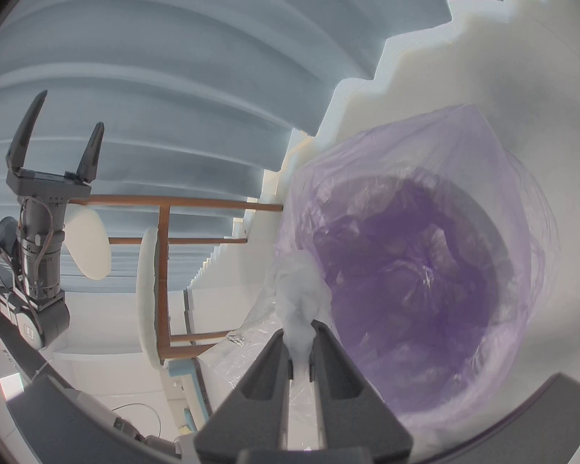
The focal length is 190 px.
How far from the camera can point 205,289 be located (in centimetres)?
181.5

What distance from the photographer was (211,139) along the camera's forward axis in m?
0.465

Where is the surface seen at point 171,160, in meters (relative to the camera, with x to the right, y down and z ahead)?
(-0.382, -0.227, 0.516)

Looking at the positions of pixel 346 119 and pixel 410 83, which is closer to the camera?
pixel 410 83

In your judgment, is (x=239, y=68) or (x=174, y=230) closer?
(x=239, y=68)

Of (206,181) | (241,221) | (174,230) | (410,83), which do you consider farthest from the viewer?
(241,221)

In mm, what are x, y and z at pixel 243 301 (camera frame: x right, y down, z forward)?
(-249, 368, 938)

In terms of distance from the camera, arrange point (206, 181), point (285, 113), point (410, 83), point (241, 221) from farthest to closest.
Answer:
point (241, 221) → point (206, 181) → point (285, 113) → point (410, 83)

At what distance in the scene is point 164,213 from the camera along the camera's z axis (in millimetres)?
462

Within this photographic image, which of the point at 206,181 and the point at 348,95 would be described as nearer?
the point at 348,95

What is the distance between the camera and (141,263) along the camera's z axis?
36.8cm

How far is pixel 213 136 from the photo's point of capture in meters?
0.464

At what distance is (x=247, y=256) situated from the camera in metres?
0.894

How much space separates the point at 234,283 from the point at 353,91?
3.486ft

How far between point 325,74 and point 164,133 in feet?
1.450

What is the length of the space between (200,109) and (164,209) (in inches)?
11.16

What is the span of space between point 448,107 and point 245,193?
2.206ft

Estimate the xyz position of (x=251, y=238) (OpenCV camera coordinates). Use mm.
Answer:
(-181, 29, 866)

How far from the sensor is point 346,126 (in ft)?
1.438

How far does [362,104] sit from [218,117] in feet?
1.259

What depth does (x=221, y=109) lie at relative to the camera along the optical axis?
43.5cm

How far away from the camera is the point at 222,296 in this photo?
4.214 ft

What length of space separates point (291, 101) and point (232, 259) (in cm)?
90.4
